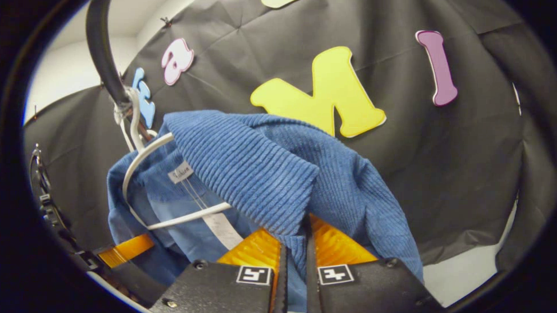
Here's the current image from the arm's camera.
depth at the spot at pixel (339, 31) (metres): 0.40
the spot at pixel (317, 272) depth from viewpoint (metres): 0.06
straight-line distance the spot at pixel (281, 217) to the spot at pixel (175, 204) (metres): 0.15
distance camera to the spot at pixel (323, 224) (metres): 0.12
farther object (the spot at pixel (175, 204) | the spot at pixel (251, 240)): spot at pixel (175, 204)
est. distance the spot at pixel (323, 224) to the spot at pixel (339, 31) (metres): 0.58
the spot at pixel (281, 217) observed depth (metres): 0.10
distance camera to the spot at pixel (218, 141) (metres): 0.11
